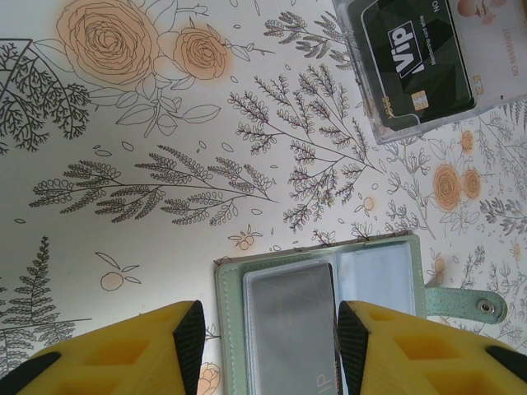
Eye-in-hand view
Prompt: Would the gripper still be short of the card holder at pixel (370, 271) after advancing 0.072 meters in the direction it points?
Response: yes

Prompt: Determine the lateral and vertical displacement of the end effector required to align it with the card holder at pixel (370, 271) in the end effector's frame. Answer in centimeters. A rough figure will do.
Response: right: 6; down: 6

